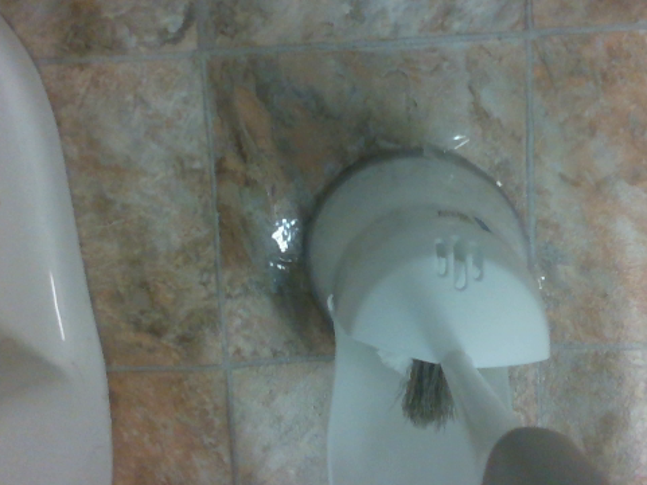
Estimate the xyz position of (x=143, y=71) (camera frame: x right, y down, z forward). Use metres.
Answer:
(-0.100, -0.095, 0.454)

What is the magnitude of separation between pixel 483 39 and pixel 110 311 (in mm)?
263

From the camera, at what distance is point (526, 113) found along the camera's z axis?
45.5 centimetres

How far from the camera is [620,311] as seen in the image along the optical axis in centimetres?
47.6

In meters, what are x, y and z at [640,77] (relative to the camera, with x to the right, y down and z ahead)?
(0.177, -0.092, 0.449)

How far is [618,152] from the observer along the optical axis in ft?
1.501

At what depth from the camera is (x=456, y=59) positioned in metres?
0.452

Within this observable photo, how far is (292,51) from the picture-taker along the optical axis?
452 mm

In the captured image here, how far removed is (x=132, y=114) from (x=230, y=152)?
2.29 inches

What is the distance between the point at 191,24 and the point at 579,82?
21.8 cm

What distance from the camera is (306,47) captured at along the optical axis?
1.482 feet

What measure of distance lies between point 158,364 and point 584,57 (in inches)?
11.89

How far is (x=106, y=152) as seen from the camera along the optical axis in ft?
1.518

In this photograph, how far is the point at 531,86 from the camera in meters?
0.452

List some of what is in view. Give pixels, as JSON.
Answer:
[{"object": "small white brush holder", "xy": [435, 257]}]
